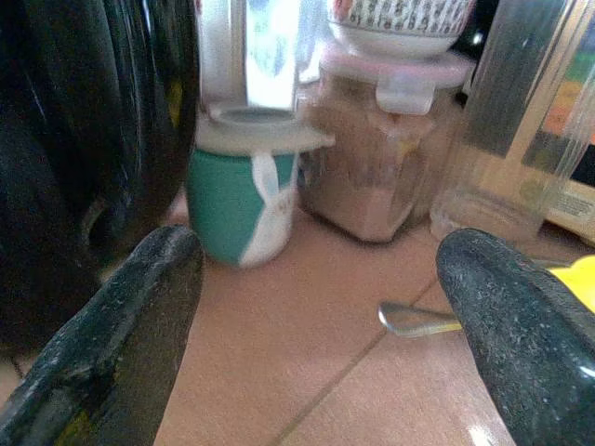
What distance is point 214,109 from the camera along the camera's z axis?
10.12 inches

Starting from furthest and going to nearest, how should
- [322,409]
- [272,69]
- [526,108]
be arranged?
[272,69] → [526,108] → [322,409]

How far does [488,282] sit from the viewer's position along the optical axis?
3.13 inches

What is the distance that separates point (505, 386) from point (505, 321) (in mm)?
13

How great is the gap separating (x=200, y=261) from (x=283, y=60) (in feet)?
0.90

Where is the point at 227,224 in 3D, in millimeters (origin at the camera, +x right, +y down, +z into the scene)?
(-49, 1, 252)

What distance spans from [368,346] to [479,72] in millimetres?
209

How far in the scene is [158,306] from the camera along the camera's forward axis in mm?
70

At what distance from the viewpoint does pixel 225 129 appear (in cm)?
23.5

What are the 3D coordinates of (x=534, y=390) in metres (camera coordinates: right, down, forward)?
(0.041, 0.030, 0.065)

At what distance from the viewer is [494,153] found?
30.6 centimetres

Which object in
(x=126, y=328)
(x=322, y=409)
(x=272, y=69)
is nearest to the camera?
(x=126, y=328)

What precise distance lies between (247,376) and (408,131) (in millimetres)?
191

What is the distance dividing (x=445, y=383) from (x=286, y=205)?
150 mm

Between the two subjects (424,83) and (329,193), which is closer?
(424,83)

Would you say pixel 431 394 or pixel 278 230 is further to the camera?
pixel 278 230

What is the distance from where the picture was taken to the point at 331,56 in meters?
0.27

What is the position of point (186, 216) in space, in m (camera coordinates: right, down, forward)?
(-0.094, -0.006, 0.309)

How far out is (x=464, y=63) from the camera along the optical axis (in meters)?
0.27

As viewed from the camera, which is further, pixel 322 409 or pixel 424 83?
pixel 424 83

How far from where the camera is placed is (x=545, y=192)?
325mm

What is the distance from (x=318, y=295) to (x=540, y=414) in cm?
20.7

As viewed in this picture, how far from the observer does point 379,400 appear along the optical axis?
20.6 cm
